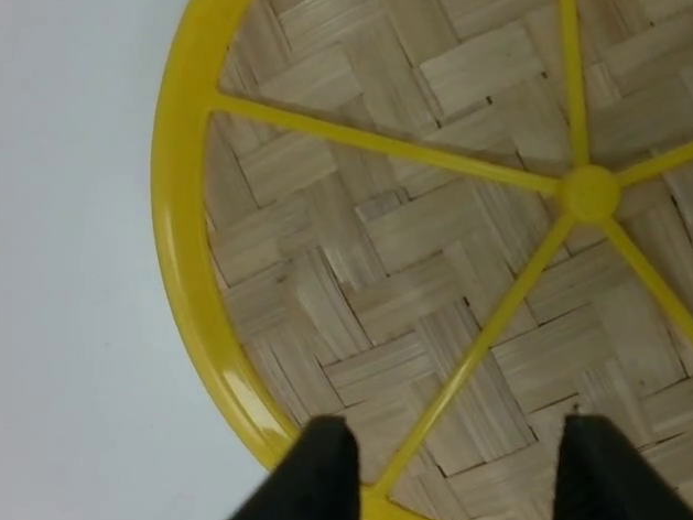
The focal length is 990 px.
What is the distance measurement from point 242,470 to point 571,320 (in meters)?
0.10

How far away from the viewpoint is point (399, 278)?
267 millimetres

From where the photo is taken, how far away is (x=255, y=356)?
280 mm

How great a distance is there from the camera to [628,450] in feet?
0.33

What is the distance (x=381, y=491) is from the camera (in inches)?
11.02

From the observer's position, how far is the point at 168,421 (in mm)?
291

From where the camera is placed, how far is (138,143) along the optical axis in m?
0.28

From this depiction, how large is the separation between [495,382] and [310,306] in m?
0.06

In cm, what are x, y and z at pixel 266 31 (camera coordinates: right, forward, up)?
(-2.1, 26.9, 6.2)

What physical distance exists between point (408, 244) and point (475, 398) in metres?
0.05

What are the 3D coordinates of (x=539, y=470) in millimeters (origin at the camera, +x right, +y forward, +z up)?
(54, 275, -59)

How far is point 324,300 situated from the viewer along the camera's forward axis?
0.27 meters

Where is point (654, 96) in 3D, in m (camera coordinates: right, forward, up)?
(0.080, 0.251, 0.042)

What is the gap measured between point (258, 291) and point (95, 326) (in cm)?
5.0

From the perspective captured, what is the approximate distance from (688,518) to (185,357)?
0.701 feet

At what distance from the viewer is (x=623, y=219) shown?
254mm

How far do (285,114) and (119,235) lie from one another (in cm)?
6.0

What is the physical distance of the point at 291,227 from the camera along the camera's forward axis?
271 millimetres
